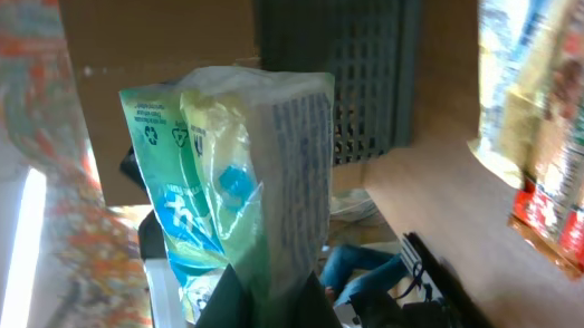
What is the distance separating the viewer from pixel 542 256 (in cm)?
41.9

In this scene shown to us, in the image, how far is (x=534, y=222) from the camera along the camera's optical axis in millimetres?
378

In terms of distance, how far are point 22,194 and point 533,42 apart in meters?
3.353

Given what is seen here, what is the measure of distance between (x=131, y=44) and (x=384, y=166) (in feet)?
2.332

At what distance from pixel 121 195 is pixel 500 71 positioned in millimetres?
971

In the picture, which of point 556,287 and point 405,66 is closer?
point 556,287

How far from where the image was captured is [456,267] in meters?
0.607

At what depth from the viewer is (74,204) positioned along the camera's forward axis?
283.1cm

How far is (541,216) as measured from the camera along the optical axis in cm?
36.7

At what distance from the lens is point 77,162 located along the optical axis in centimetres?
270.2

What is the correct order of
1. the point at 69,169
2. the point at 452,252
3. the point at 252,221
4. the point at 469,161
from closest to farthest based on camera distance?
1. the point at 252,221
2. the point at 469,161
3. the point at 452,252
4. the point at 69,169

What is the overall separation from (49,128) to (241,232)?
121.84 inches

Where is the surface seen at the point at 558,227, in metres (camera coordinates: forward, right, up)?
(0.350, 0.245, -0.058)

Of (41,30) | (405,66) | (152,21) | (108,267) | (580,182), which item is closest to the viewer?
(580,182)

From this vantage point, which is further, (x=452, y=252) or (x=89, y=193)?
(x=89, y=193)

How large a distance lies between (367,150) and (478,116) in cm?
25.5

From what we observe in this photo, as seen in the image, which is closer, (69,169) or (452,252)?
(452,252)

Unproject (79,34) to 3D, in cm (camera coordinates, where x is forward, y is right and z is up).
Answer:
(86.5, -53.7, 32.9)

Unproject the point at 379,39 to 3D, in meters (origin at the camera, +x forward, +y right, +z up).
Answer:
(0.640, 0.153, 0.220)

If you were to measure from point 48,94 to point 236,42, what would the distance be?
225.5cm

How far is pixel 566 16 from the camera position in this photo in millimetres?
307

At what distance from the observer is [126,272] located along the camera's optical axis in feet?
10.321

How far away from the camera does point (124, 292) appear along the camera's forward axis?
10.558 feet
